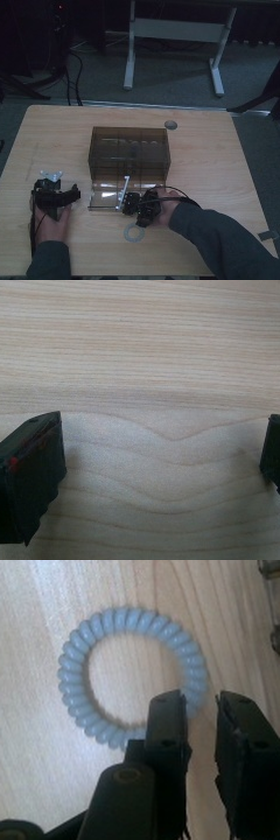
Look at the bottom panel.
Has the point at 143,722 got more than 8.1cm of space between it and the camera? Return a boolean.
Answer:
True
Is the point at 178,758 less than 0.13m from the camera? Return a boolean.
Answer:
True
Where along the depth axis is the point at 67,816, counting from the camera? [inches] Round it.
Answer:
6in.
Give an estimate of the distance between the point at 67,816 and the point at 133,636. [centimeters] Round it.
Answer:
Roughly 8cm in a straight line.
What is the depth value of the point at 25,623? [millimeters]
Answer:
Roughly 133mm.
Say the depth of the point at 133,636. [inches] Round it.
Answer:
Approximately 5in.
